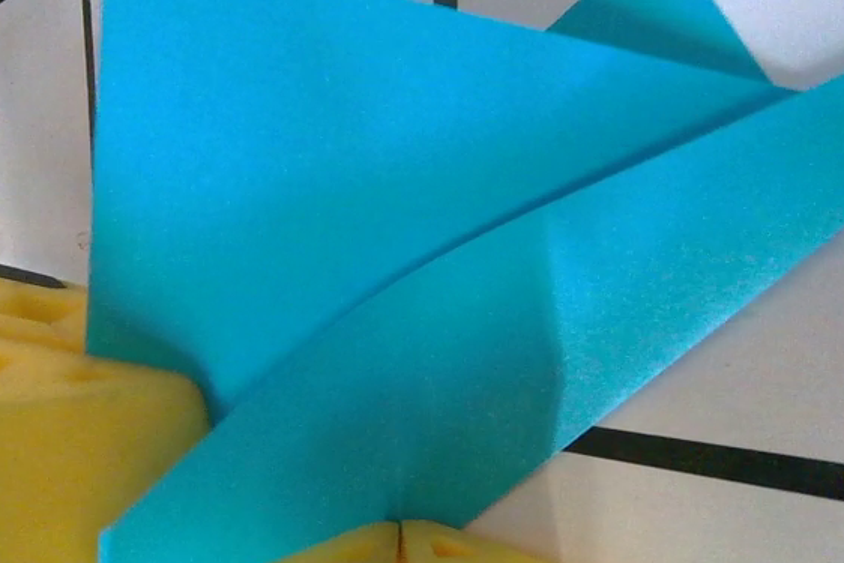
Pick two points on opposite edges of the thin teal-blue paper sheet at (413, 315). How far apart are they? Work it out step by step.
True span: about 8.4 cm
Opposite edges: (91, 305), (713, 326)
Apparent span = sqrt((713 - 91)^2 + (326 - 305)^2) = 622 px
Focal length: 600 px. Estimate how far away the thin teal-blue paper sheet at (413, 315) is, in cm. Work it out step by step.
Distance = focal length * true span / apparent span = 600 * 8.4 / 622 = 8.1 cm
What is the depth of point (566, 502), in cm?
7.8
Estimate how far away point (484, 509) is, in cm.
8.4
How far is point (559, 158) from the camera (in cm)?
6.7
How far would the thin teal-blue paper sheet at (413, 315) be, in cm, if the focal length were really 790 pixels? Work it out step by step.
Distance = focal length * true span / apparent span = 790 * 8.4 / 622 = 10.7 cm
